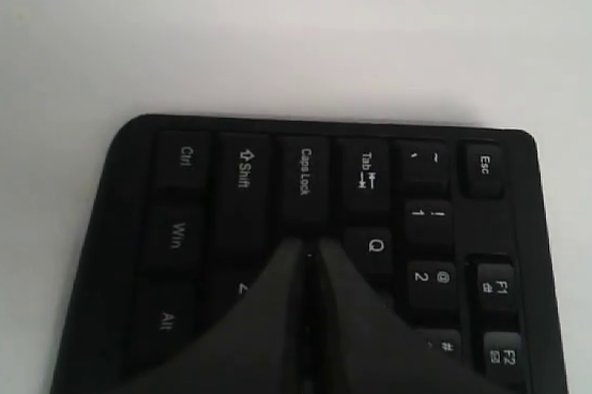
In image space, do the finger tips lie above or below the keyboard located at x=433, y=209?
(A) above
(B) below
(B) below
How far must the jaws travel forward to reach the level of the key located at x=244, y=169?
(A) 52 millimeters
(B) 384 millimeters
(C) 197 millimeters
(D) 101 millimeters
(A) 52 millimeters
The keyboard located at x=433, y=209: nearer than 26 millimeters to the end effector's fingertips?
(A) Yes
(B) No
(B) No
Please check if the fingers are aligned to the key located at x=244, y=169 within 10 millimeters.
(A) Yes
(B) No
(B) No
